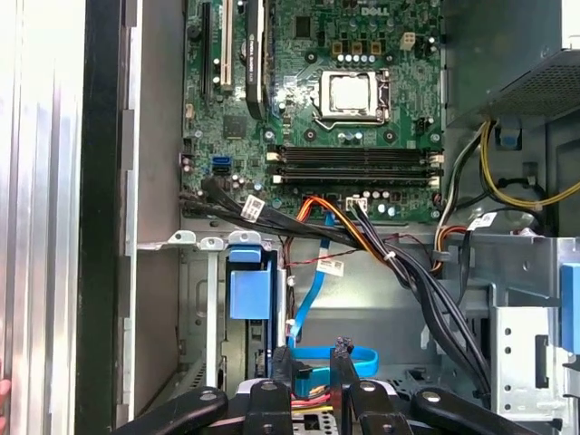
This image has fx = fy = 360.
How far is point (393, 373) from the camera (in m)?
0.343
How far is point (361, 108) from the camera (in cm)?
33.4
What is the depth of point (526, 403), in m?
0.189
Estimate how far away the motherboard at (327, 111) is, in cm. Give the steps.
Real size ~ 24.2 cm
Endpoints: (184, 111), (440, 111)
Apparent size = 440 - 184 = 256 px
Depth = focal length * real size / apparent size = 360 * 24.2 / 256 = 34.0 cm
